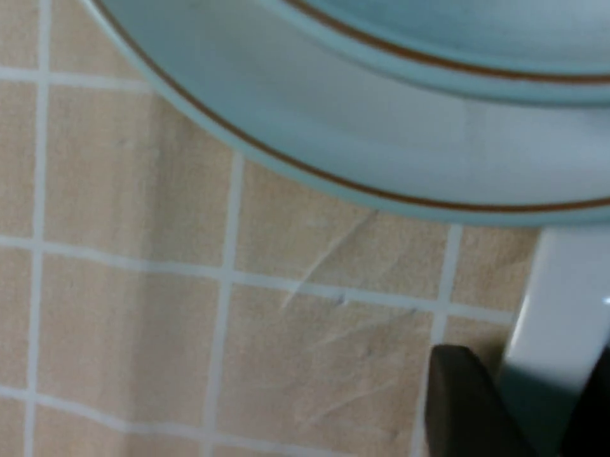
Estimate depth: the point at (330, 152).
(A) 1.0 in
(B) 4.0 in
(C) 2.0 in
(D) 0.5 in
B
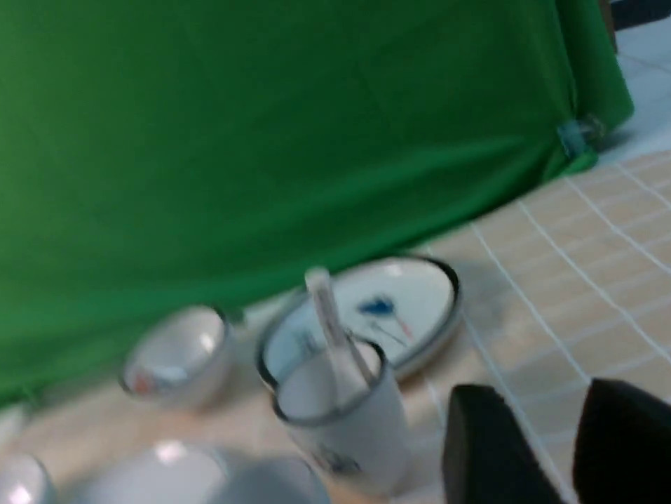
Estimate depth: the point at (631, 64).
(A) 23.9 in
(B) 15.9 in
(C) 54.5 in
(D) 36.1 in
D
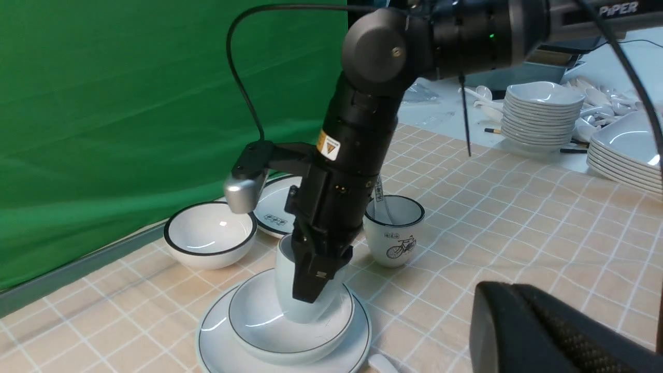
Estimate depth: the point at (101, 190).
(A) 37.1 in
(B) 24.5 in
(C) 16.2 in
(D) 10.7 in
B
